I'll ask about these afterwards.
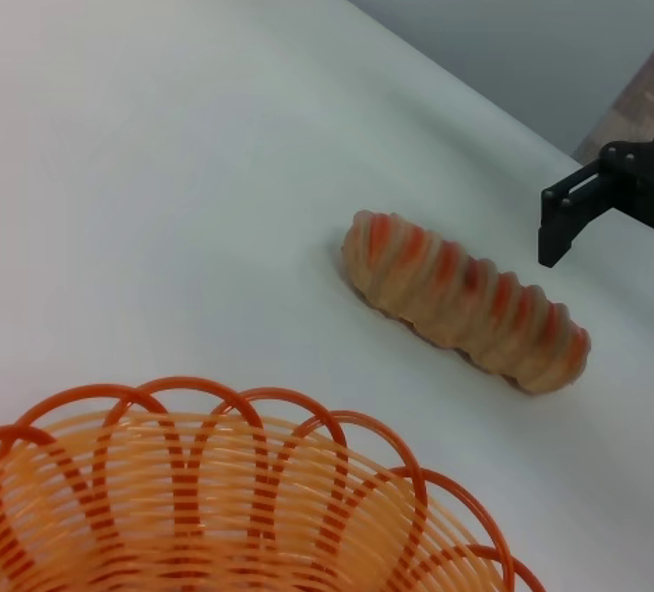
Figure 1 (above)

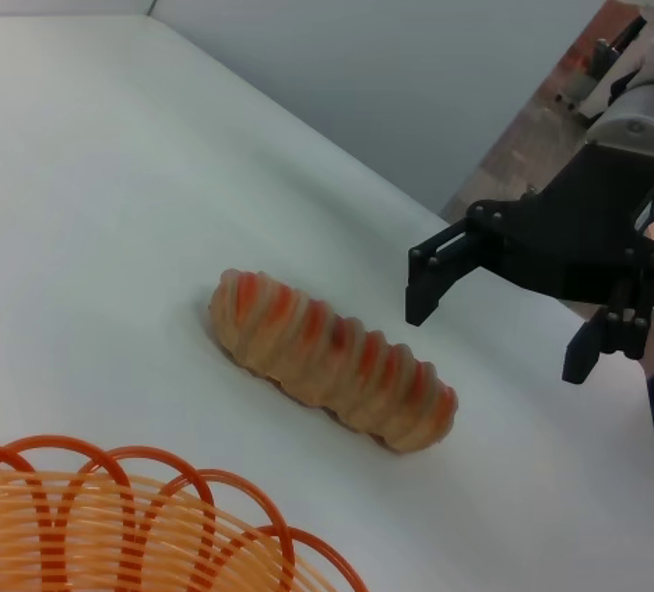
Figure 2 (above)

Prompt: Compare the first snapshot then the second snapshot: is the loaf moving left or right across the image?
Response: left

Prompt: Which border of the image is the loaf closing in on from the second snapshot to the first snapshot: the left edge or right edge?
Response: right edge

